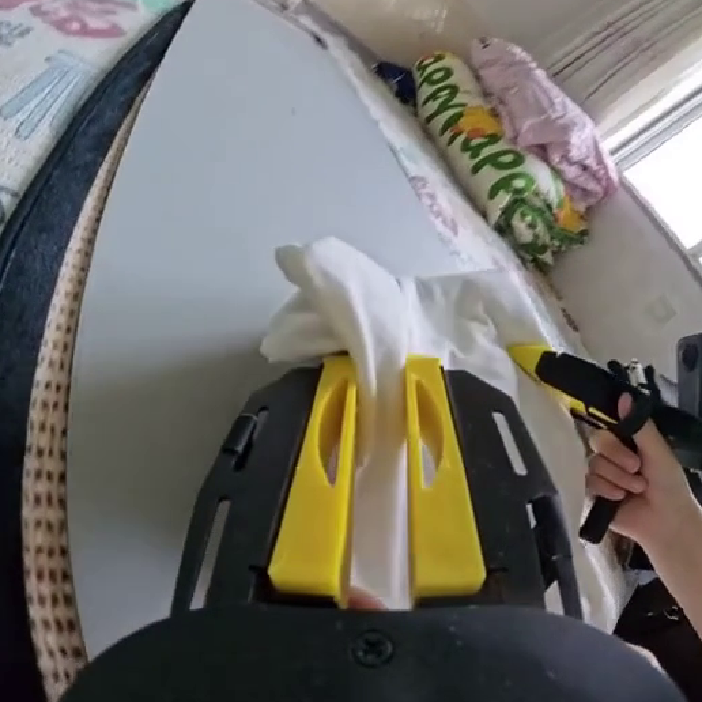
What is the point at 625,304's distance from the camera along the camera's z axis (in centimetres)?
183.6

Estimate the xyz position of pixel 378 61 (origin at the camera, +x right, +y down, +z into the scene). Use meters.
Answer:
(0.158, -2.036, 2.242)

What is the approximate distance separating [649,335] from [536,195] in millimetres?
1012

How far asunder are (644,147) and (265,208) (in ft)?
10.110

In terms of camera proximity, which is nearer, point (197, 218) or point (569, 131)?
point (197, 218)

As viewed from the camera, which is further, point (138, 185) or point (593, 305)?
point (593, 305)

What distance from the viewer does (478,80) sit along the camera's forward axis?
1.943 m

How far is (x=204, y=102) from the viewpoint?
0.468m

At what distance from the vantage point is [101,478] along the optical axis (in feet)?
0.603

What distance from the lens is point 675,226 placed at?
190.5 cm

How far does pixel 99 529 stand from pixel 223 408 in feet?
0.389

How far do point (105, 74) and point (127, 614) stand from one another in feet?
1.946

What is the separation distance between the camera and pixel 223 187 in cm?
39.9

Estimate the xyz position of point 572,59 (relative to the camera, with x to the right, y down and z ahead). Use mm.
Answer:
(1632, -2236, 2081)

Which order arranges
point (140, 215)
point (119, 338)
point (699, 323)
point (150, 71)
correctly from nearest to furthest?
1. point (119, 338)
2. point (140, 215)
3. point (150, 71)
4. point (699, 323)

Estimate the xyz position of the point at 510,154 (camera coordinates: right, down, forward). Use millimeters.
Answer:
(763, -961, 1612)

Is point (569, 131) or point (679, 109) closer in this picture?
point (569, 131)

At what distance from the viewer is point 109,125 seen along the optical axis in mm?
326

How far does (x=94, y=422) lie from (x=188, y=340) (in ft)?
0.313

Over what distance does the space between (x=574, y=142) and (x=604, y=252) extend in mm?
750

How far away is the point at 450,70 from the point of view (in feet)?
6.453

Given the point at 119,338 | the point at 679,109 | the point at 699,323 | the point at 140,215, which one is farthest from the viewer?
the point at 679,109

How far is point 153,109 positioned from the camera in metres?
0.379
